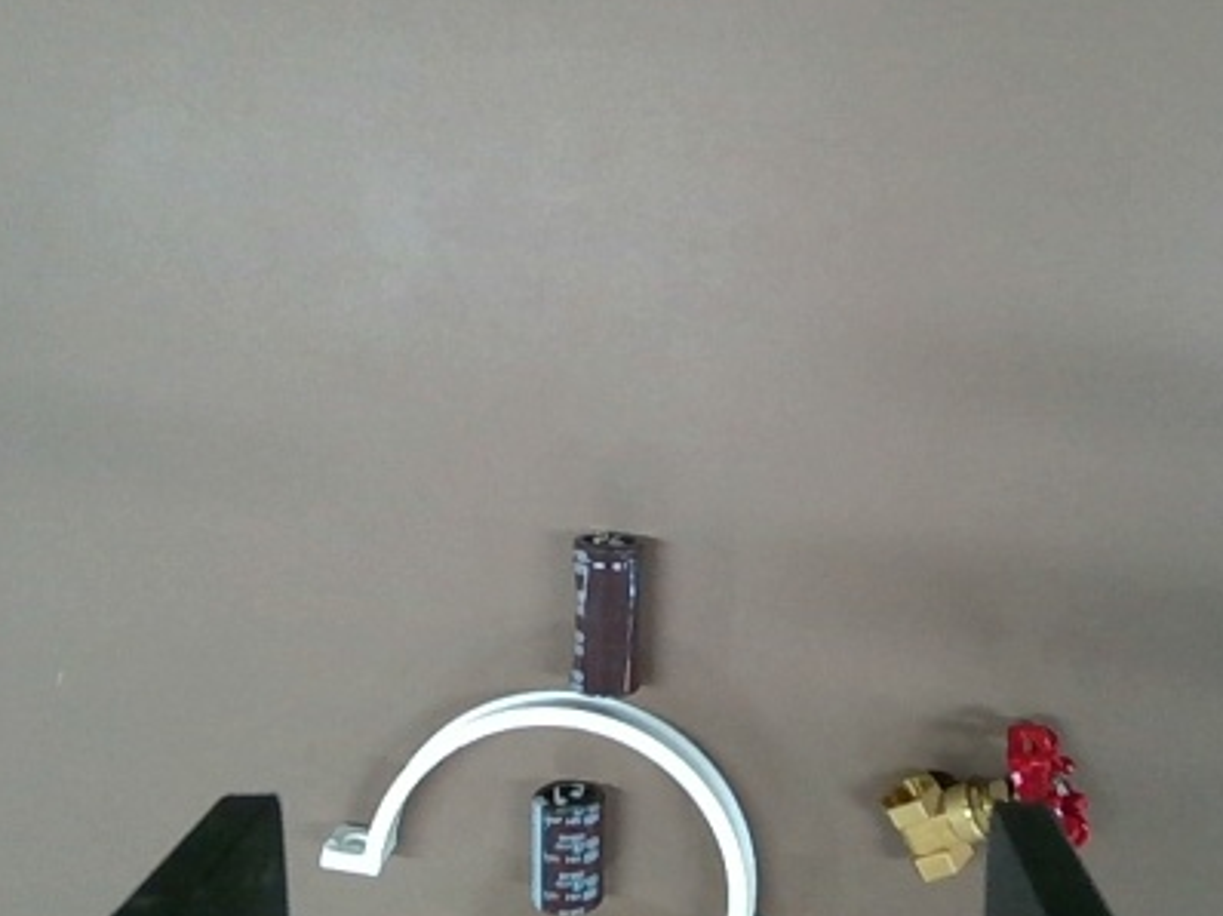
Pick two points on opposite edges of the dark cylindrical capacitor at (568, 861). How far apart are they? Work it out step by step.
Actual size ~ 5.2 cm
Edges: (568, 782), (568, 914)
Size in pixels = 914 - 782 = 132 px
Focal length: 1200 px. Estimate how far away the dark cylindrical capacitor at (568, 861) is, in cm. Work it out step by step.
Distance from the camera = focal length * actual size / size in pixels = 1200 * 5.2 / 132 = 47.3 cm
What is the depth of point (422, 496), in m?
0.499
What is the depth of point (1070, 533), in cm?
47.6
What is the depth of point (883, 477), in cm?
48.1
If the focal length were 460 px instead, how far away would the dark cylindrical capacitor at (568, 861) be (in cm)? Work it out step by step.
Distance from the camera = focal length * actual size / size in pixels = 460 * 5.2 / 132 = 18.1 cm
